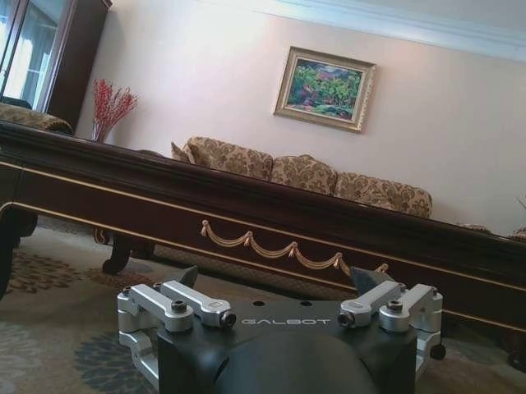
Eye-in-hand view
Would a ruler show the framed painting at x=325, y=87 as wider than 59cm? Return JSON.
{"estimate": true}
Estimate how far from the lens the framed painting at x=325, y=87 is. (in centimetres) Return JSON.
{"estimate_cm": 291}
